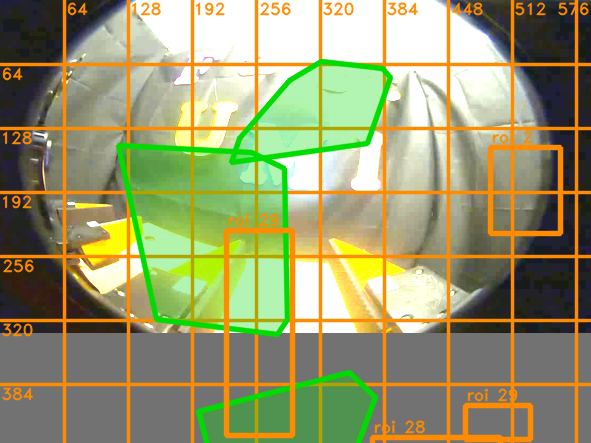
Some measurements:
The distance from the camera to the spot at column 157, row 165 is 25.7 inches.
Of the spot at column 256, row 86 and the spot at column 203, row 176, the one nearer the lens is the spot at column 203, row 176.
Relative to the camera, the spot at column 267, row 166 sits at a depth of 28.2 inches.
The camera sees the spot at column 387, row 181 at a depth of 27.5 inches.
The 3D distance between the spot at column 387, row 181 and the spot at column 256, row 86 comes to 33.1 inches.
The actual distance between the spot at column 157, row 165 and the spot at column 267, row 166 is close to 23.0 inches.
